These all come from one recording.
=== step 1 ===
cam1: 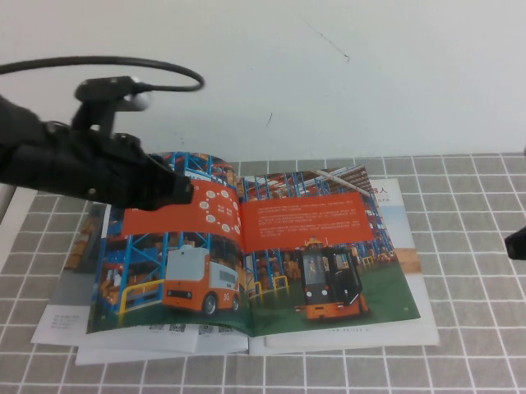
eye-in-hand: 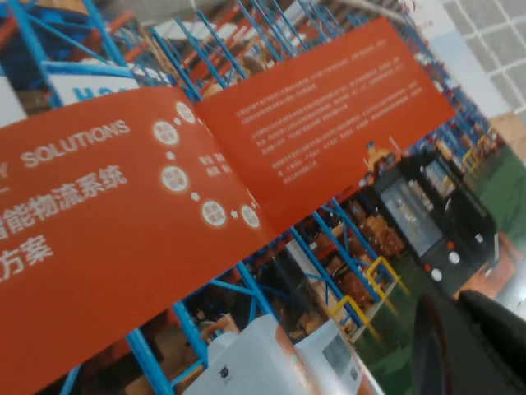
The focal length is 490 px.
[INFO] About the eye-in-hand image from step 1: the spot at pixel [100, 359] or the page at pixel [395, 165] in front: the spot at pixel [100, 359]
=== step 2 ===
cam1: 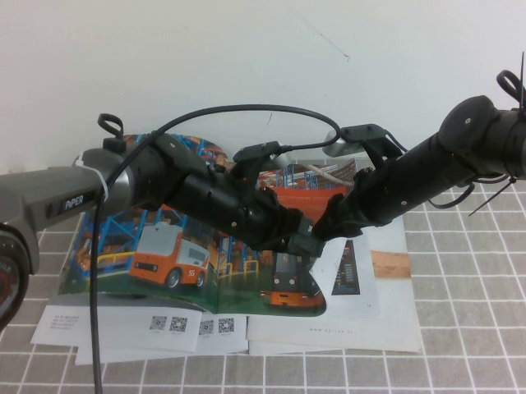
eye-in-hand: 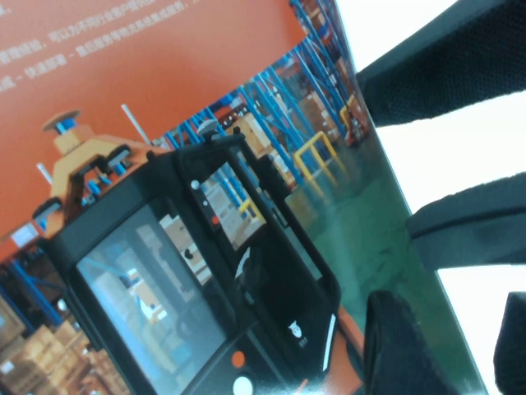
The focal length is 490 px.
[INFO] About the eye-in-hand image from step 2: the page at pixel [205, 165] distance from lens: 0.174 m
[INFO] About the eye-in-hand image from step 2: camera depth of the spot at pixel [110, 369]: 0.141 m
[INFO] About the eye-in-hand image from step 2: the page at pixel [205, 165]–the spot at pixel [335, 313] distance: 0.076 m
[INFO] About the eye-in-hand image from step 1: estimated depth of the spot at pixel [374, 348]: 0.286 m
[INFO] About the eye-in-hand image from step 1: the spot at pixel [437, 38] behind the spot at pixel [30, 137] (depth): 0.199 m
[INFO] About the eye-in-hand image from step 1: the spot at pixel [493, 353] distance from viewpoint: 0.083 m
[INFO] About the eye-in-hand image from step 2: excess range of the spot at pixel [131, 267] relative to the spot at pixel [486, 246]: 0.034 m
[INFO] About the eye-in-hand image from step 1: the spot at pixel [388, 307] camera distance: 0.299 m
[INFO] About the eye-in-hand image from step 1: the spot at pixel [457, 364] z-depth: 0.079 m
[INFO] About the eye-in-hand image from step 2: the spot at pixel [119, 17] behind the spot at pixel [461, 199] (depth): 0.047 m
